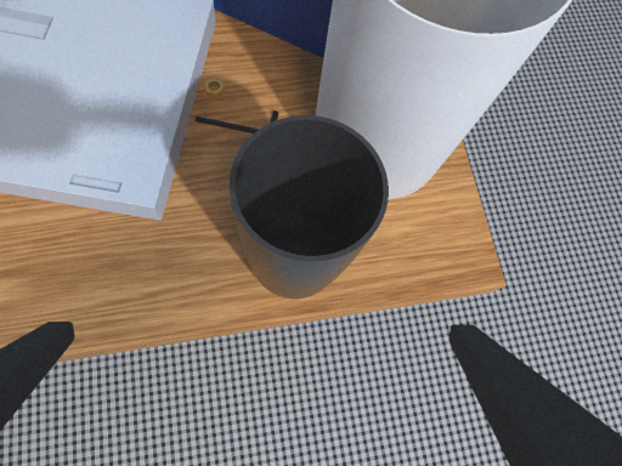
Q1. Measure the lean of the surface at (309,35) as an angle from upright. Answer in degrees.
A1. About 0 deg.

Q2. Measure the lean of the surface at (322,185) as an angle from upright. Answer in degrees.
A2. About 4 deg.

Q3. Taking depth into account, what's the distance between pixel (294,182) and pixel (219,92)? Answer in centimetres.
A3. About 11 centimetres.

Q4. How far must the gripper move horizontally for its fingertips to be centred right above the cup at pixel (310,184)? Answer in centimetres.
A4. About 8 centimetres.

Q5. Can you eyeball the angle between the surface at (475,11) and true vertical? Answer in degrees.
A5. About 1 deg.

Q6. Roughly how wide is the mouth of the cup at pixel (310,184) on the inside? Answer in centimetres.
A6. About 7 centimetres.

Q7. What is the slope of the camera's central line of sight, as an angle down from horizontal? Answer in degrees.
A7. About 70 deg.

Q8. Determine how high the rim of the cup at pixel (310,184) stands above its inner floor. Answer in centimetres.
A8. About 11 centimetres.

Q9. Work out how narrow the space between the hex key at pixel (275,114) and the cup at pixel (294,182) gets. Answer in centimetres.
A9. About 6 centimetres.

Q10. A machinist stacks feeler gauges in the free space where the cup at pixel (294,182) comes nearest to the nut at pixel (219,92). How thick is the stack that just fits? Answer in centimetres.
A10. About 10 centimetres.

